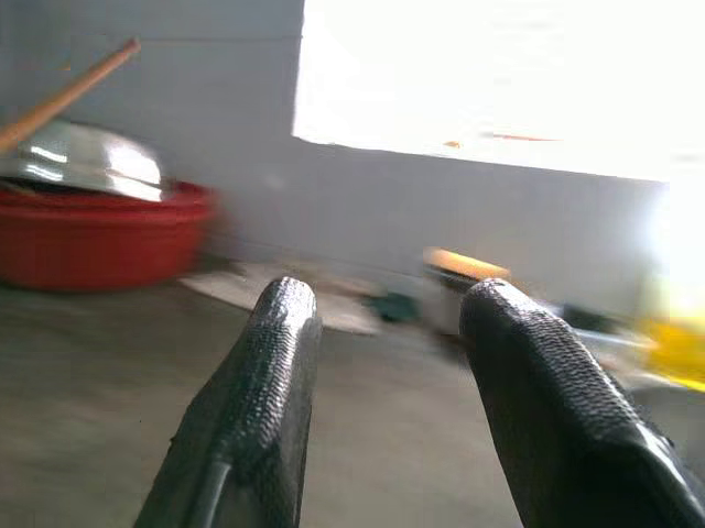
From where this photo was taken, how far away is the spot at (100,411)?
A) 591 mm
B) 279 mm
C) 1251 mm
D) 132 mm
B
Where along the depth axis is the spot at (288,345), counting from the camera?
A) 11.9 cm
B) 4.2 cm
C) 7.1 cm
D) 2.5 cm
C
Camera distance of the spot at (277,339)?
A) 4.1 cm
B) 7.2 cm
B
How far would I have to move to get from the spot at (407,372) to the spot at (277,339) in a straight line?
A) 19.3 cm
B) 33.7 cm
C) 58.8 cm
B
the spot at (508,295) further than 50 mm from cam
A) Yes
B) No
A
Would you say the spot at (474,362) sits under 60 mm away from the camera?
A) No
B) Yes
A
